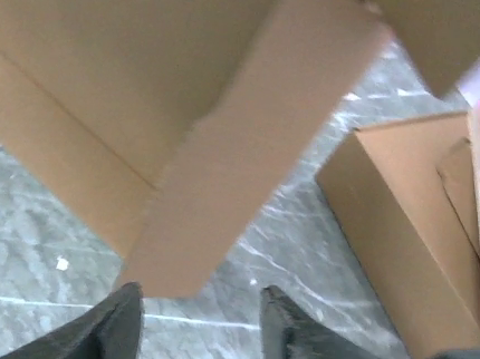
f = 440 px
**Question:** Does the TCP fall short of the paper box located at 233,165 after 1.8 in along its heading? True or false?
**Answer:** True

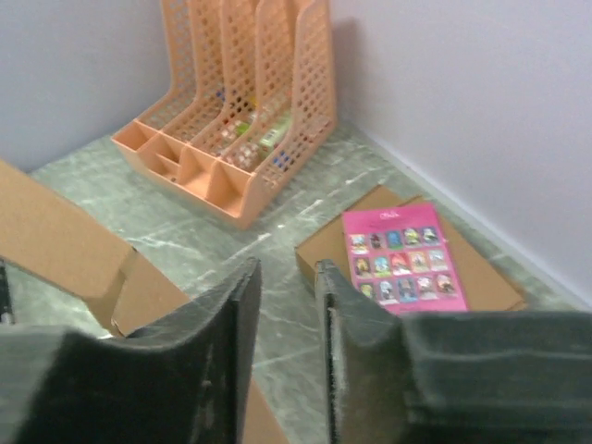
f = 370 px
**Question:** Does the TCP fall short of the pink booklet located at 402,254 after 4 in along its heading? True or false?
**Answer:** True

